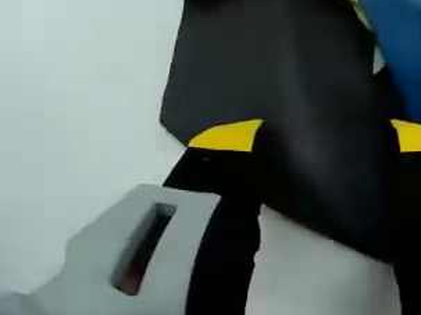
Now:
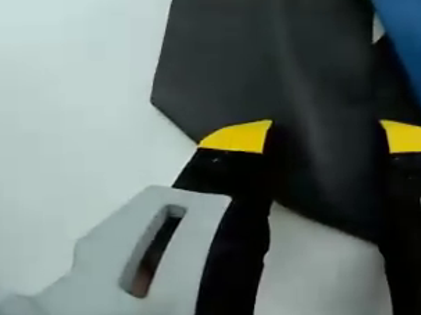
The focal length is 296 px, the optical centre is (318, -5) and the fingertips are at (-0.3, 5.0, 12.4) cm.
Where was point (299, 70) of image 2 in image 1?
[305, 96]
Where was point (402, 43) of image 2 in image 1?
[400, 73]
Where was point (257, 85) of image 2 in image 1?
[265, 109]
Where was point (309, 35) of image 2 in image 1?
[314, 64]
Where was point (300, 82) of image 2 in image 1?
[306, 107]
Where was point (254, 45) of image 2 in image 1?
[262, 72]
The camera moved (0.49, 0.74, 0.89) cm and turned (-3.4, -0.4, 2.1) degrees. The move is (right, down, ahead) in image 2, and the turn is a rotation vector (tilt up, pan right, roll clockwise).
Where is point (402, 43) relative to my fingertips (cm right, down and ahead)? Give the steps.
Match in image 1: (400, 73)
Lens distortion: too large to triangulate
Depth ≈ 13.5 cm
Right of the camera ≈ 4.0 cm
Down from the camera ≈ 2.3 cm
Offset = (right, down, depth) - fingertips = (4.0, 2.3, 13.5) - (-0.3, 5.0, 12.4) = (4.3, -2.7, 1.1) cm
Between the fingers? no
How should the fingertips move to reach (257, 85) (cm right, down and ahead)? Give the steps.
Match in image 1: (265, 109)
Lens distortion: small
Without the rotation = (265, 109) rotated by (3.4, 0.4, -2.1) degrees = (272, 91)
Disparity in x = 272 - 257 = 15 px
Pixels from centre = 272 - 318 = -46 px
Depth = (focal length · move right - pixels from centre · move ahead) / disparity = (296 · 0.49 - (-46) · 0.89) / 15 = (145.04 - (-40.94)) / 15 = 185.98 / 15 = 12.4 cm
Right of the camera ≈ -2.7 cm
Down from the camera ≈ 3.9 cm
Offset = (right, down, depth) - fingertips = (-2.7, 3.9, 12.4) - (-0.3, 5.0, 12.4) = (-2.4, -1.1, 0.0) cm
Between the fingers? maybe
